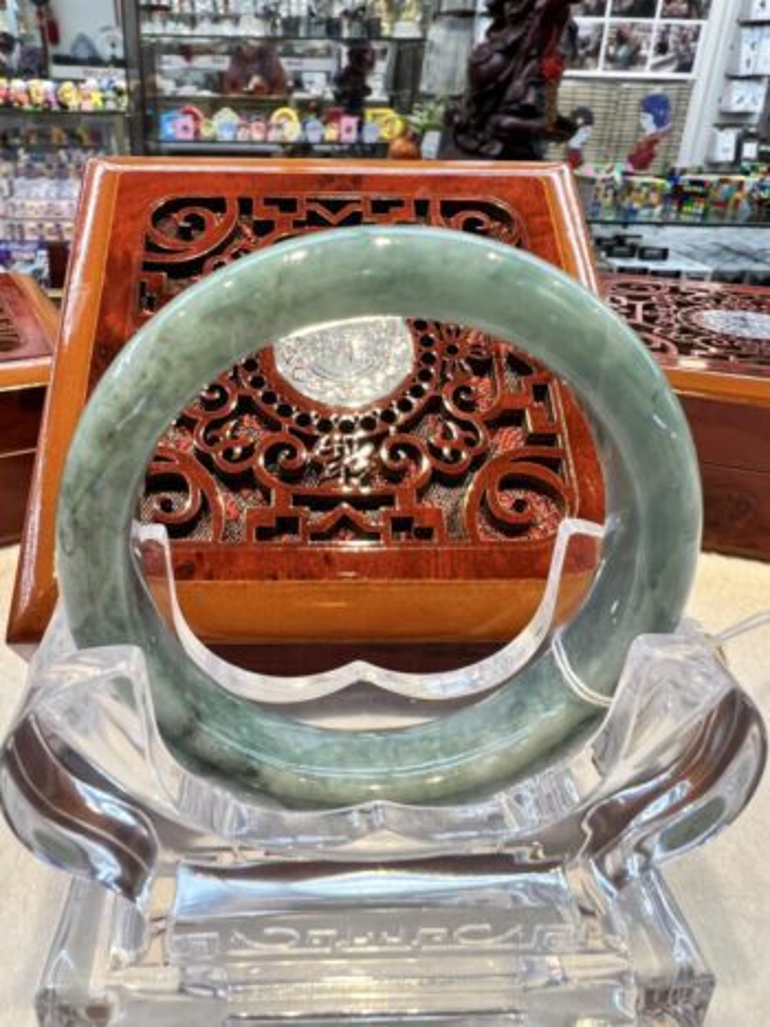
Please give distance of the carved wooden box near (328, 458) from the green jade bangle near (414, 293).
Answer: Estimated: 2.8 inches.
Give an estimate of the distance between the spot at (317, 779) and the spot at (610, 865).
Answer: Roughly 1.5 inches.
What is the Euclidean distance between the spot at (520, 313) and the spot at (430, 632)?
Answer: They're about 2.6 inches apart.
Would you say the green jade bangle sits under 10 inches away from the camera? (yes/no)
Answer: Yes.
i need the depth for the carved wooden box near (328, 458)
Answer: About 8.9 inches from the camera.
Of the spot at (610, 865) and the spot at (430, 632), which is a longer way from the camera?
Answer: The more distant is the spot at (430, 632).
